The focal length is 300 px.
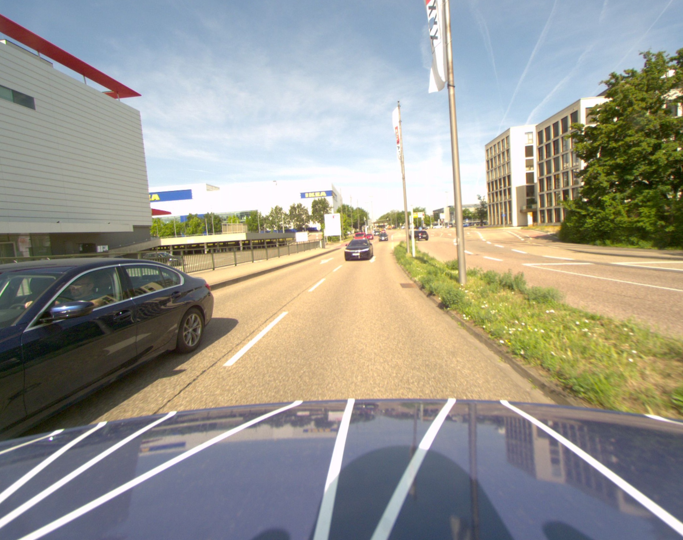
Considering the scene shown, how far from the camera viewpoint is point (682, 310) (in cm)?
541

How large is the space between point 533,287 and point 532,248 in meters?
19.1

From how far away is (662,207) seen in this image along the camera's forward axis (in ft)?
63.0

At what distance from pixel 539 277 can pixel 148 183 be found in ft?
215

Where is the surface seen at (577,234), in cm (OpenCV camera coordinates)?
(2131, -319, 2589)

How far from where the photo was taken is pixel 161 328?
386 cm

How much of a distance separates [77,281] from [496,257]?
2057cm

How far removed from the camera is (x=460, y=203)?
7689 mm

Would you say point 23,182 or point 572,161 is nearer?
point 23,182

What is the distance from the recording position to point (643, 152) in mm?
19595

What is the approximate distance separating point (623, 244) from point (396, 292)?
21947 millimetres

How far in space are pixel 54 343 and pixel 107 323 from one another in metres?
0.51

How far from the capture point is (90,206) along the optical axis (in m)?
45.4

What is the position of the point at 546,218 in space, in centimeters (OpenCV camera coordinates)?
(4605, -1159, 6435)

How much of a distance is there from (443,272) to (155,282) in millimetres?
9500

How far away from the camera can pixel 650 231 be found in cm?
1920

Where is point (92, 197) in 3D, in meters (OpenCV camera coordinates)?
(-37.49, -10.97, 45.80)

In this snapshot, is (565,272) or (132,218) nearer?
(565,272)

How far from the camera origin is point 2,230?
31047 mm

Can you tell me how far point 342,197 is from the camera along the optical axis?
199ft

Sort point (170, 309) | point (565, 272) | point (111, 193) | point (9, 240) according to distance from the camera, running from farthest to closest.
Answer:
point (111, 193) → point (9, 240) → point (565, 272) → point (170, 309)

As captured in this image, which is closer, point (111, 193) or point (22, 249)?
point (22, 249)

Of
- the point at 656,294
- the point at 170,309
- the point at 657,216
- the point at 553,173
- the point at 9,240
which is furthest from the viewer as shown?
the point at 553,173
